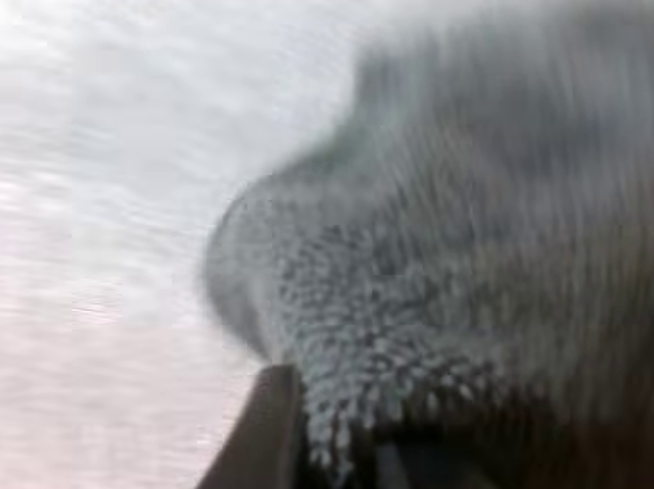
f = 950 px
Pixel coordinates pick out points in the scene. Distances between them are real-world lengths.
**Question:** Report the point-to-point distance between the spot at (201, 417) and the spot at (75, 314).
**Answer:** 6.3 centimetres.

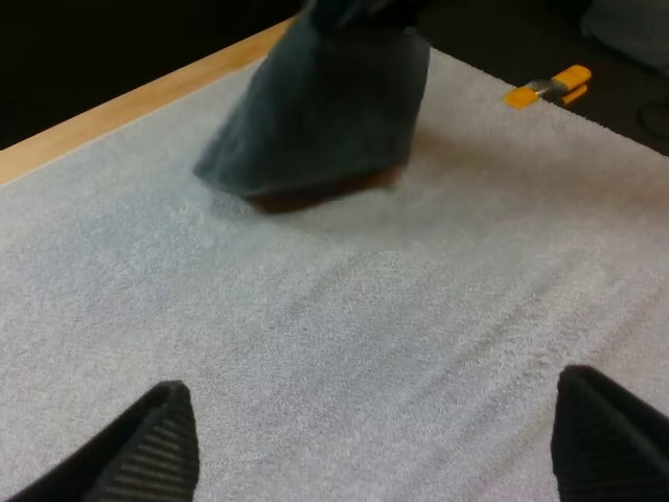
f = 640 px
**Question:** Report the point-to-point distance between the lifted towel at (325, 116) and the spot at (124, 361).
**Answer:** 24.0 centimetres.

